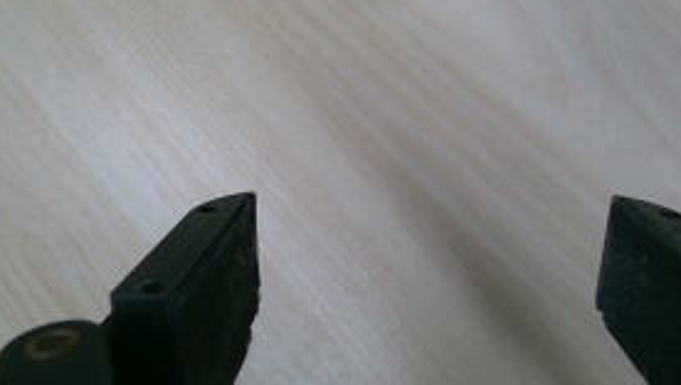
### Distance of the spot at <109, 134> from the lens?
19.1 cm.

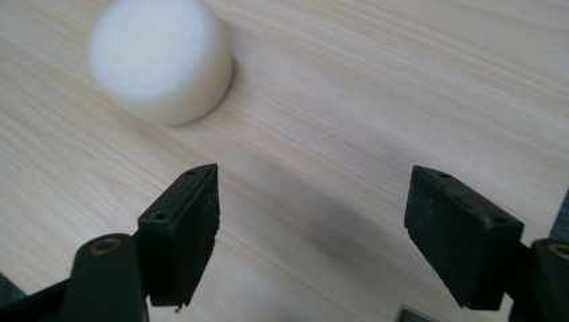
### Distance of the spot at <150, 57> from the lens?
13.0 cm.

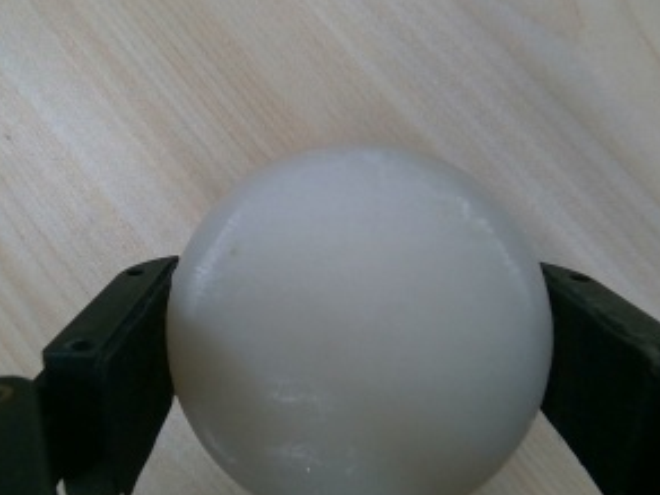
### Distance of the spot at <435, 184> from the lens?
7.7 cm.

